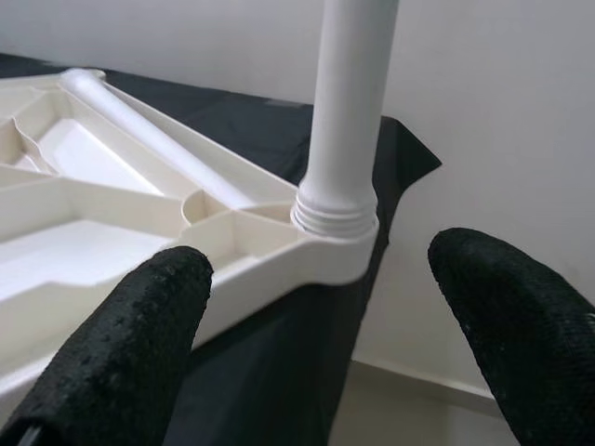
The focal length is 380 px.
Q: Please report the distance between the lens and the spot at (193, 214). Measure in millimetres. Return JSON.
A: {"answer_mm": 282}
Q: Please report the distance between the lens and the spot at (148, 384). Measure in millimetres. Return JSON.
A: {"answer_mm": 64}
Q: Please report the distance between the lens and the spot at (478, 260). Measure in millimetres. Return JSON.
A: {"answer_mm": 82}
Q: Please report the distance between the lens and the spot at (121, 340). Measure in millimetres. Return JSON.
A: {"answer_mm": 61}
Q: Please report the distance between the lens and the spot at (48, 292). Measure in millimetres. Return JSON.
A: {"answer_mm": 186}
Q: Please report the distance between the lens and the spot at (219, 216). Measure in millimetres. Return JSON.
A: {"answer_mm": 254}
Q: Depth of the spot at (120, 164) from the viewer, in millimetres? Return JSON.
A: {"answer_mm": 353}
